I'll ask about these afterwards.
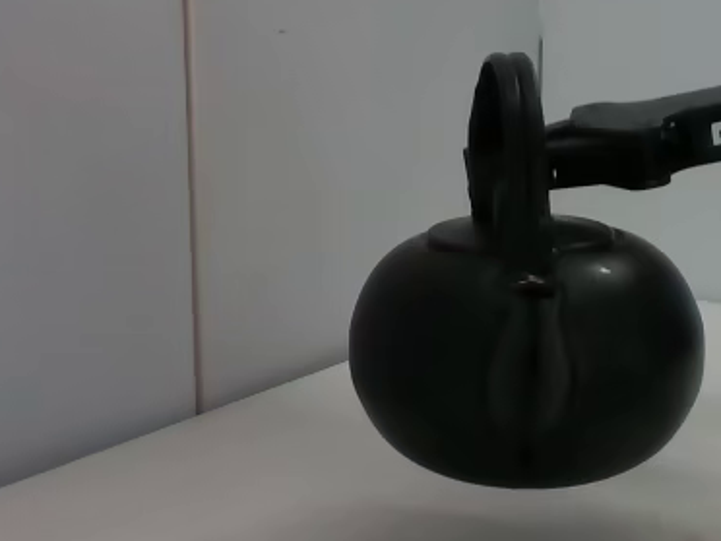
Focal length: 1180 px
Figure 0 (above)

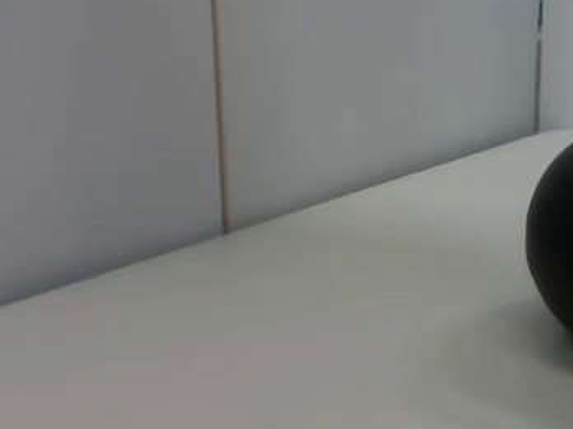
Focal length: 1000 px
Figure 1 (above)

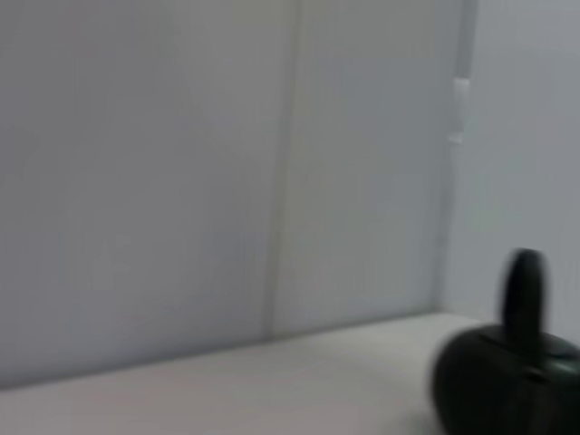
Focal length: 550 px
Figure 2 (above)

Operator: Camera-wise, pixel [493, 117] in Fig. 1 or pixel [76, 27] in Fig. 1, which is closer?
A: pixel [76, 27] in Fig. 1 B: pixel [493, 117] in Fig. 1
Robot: A: pixel [76, 27] in Fig. 1
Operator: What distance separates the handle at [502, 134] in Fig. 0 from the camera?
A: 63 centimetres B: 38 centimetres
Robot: B: 38 centimetres
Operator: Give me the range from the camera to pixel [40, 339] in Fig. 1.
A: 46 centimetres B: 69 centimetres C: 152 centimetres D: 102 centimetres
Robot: A: 46 centimetres
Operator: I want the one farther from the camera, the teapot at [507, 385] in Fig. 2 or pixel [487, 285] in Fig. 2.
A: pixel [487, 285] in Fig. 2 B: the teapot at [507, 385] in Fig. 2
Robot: A: pixel [487, 285] in Fig. 2
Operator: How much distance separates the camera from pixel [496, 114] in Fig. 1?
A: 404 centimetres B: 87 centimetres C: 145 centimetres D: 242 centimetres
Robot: B: 87 centimetres
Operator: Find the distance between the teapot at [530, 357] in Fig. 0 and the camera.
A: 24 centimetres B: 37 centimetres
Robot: B: 37 centimetres
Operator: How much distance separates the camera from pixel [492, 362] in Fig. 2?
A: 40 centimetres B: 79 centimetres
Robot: A: 40 centimetres
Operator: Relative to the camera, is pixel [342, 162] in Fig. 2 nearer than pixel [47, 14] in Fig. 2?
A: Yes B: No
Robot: B: No
